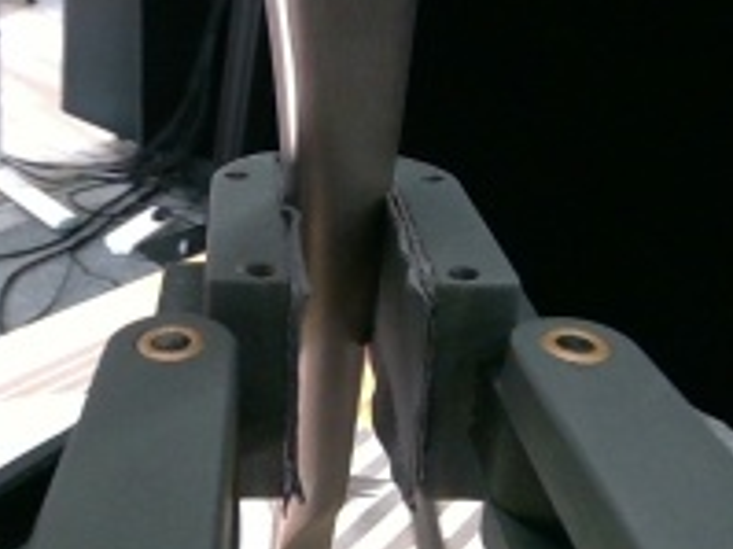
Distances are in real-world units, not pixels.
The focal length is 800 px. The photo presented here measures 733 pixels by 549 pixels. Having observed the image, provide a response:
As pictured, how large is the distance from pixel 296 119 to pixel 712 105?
71.8 centimetres

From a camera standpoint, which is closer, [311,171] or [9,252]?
[311,171]

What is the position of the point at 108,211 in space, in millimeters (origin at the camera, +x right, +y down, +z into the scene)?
(-675, -163, 2028)

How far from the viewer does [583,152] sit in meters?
0.811

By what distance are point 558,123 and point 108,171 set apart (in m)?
1.718

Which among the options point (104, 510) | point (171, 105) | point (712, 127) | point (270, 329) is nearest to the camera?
point (104, 510)

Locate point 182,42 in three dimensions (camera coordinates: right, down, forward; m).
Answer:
(-0.495, -0.623, 2.079)

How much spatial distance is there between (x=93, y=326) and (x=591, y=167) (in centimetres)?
50.1

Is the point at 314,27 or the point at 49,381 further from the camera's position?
the point at 49,381

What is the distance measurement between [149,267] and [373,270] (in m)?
1.832

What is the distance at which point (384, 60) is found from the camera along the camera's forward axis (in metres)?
0.088

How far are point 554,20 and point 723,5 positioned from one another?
150mm

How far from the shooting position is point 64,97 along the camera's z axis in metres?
2.340

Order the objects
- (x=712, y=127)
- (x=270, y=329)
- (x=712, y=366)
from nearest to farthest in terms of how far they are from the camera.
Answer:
(x=270, y=329)
(x=712, y=127)
(x=712, y=366)

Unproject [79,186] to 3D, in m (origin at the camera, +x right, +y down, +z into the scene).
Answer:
(-0.797, -0.244, 2.135)

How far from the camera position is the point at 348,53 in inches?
3.36

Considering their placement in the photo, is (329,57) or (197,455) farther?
(329,57)

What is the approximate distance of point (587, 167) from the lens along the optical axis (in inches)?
31.96

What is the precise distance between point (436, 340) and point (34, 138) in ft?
8.345

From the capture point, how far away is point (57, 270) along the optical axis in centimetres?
176.8

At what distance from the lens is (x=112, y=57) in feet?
6.926

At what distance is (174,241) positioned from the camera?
1.969 metres

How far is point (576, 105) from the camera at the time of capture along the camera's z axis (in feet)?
2.619
